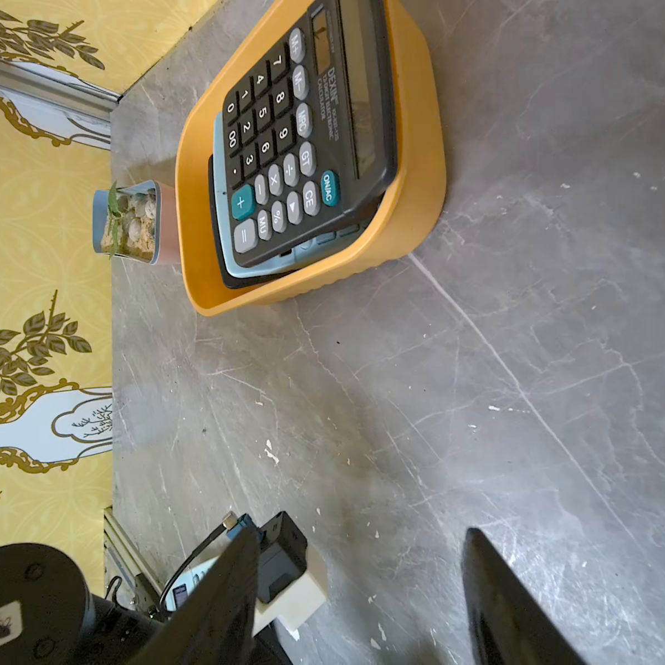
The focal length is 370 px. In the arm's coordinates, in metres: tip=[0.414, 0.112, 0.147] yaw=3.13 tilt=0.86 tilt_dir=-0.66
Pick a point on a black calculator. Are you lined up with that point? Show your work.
Black calculator: pixel (311, 139)
Going straight down, the gripper lands at: (537, 440)
Error right in the image ≈ -0.097 m
Error up in the image ≈ 0.156 m
Image right, in the arm's axes = (cos(yaw), sin(yaw)) = (cos(3.13), sin(3.13)) = (-1.000, 0.012)
Image up, in the arm's axes = (-sin(yaw), cos(yaw)) = (-0.012, -1.000)
Move = error right · image right + error up · image up = -0.097 · (-1.000, 0.012) + 0.156 · (-0.012, -1.000) = (0.095, -0.157) m
New position = tip + move = (0.414, 0.112) + (0.095, -0.157) = (0.509, -0.045) m
Length of the move = √(0.095² + (-0.157)²) = 0.184 m
Lined up (within 0.02 m)? 0.184 ≥ 0.02, so no
